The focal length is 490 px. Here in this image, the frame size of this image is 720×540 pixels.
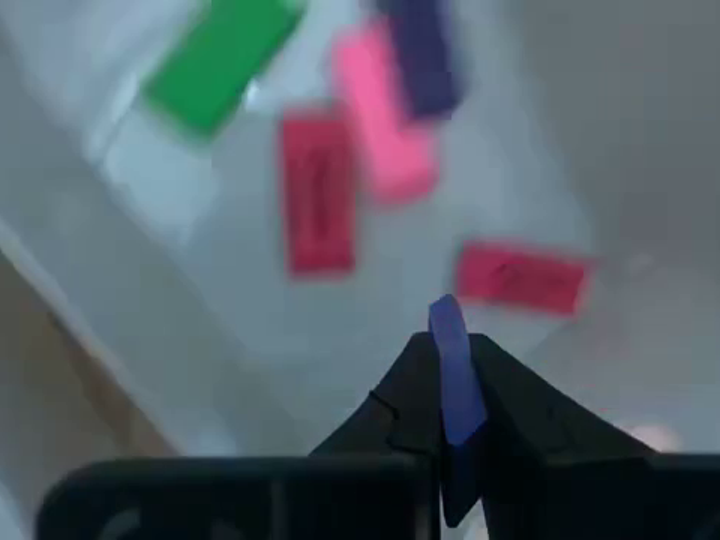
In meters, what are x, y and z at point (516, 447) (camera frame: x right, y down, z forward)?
(0.021, 0.024, 0.064)

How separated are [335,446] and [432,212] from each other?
0.365 ft

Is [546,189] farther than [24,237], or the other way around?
[546,189]

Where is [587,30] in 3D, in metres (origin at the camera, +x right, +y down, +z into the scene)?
(0.076, -0.080, 0.156)

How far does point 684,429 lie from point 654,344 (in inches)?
1.81

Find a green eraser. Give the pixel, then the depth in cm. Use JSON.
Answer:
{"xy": [216, 60], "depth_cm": 13.7}

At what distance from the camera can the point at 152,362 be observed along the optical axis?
15.6 centimetres

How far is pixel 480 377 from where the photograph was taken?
8.2 cm

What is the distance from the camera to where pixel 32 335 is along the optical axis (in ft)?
0.499

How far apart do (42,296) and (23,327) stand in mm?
12

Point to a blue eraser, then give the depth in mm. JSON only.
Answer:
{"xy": [447, 374], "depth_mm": 86}

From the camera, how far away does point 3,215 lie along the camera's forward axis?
0.142m

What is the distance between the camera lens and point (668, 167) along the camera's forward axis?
169mm

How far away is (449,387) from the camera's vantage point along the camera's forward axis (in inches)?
3.28

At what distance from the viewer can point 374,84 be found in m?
0.147

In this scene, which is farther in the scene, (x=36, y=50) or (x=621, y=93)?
(x=621, y=93)

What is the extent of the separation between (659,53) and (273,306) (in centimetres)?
15.9

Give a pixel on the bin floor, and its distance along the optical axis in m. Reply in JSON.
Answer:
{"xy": [660, 195], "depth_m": 0.172}

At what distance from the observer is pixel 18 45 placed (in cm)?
13.4

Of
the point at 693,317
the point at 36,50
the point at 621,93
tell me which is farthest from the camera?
the point at 693,317
